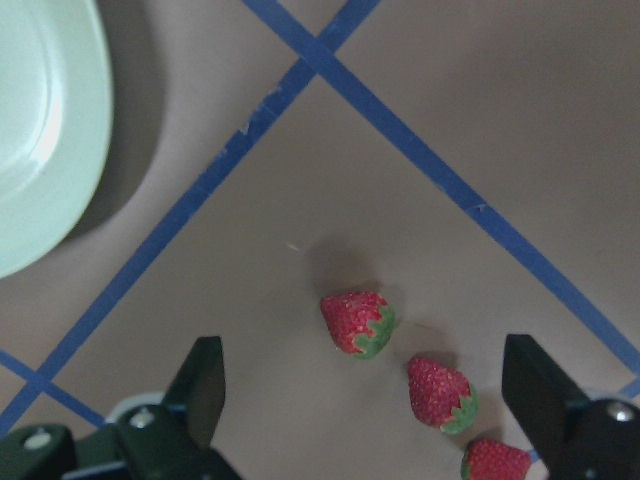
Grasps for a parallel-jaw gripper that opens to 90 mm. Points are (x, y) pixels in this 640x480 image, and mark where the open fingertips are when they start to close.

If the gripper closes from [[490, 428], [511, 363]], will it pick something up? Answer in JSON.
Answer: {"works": false, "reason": "misses"}

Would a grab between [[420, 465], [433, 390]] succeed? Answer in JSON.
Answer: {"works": false, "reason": "finger_hits_object"}

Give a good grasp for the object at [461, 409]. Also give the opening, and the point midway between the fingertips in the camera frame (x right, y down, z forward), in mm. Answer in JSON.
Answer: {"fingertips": [[388, 387], [491, 382]], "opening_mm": 53, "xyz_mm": [59, 77, 245]}

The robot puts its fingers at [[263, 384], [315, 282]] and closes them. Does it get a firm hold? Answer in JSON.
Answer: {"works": false, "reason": "misses"}

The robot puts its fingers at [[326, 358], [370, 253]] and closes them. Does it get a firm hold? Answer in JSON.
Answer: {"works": true}

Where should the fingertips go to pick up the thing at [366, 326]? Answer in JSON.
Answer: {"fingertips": [[333, 365], [393, 257]]}

